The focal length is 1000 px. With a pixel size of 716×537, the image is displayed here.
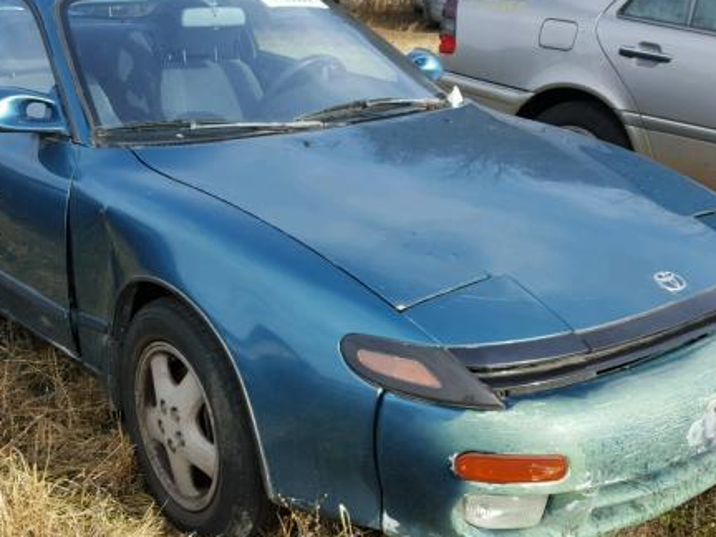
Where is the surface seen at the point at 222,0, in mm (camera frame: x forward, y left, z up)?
(3465, 468, 928)

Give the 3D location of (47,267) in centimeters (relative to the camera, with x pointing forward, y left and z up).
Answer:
(304, 94, 0)

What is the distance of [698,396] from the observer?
2.21 m

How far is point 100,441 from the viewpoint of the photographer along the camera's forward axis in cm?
307

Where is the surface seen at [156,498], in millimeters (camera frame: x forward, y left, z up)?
(2744, 549, -626)

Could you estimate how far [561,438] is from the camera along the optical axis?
2.03 metres

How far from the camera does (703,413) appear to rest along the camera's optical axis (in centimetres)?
223

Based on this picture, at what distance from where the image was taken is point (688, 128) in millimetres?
4423

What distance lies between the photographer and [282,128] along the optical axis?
122 inches

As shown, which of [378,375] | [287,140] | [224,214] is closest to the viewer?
[378,375]

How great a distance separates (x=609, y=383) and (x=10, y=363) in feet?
7.45

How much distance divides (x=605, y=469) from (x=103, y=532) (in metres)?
1.28

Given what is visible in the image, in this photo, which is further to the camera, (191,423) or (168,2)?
(168,2)

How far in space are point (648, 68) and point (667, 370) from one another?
106 inches

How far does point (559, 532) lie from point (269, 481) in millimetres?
659

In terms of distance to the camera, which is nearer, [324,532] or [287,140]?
[324,532]

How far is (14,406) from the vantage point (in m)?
3.32

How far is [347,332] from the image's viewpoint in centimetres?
215

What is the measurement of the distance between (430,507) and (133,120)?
1546mm

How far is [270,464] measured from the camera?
90.1 inches

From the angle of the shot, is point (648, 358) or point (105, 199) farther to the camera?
point (105, 199)

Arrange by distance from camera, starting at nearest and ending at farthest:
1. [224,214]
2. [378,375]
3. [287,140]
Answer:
[378,375] → [224,214] → [287,140]

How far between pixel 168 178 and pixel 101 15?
2.71ft
